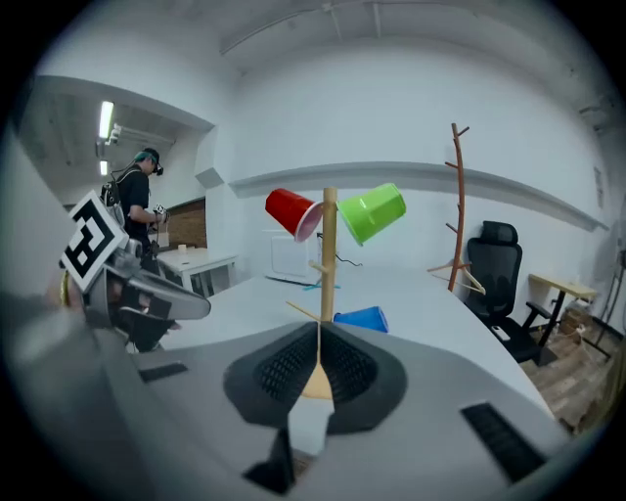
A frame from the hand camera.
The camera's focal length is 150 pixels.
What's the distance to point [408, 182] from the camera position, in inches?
37.2in
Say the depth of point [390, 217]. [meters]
0.173m
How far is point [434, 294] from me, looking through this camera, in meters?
0.546m
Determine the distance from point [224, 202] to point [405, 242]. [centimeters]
171.5cm
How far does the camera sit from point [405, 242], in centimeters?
100.1cm
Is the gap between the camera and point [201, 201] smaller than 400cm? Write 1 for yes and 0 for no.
1
